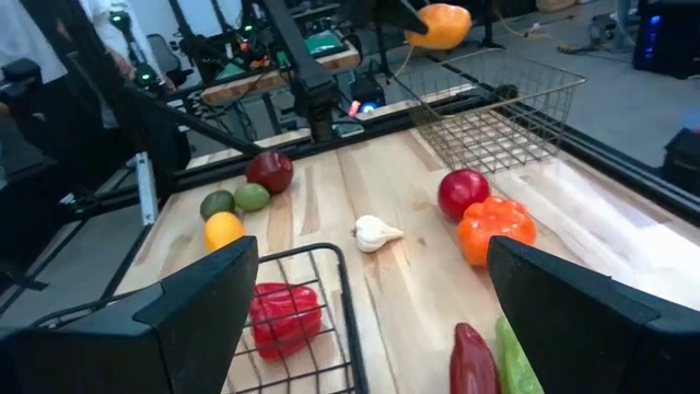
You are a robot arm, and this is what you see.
In my own camera frame, to point at the red chili @ 473,366 I have to go down.
The forward offset of the garlic @ 373,233 from the gripper's fingertips along the gripper's pointing direction is 30.4 centimeters.
The straight-line distance between the gripper tips and the tomato @ 465,189 is 36.4 centimeters.
Projected onto the approach axis, the distance from the fingertips to the red chili @ 473,366 comes to 11.4 centimeters.
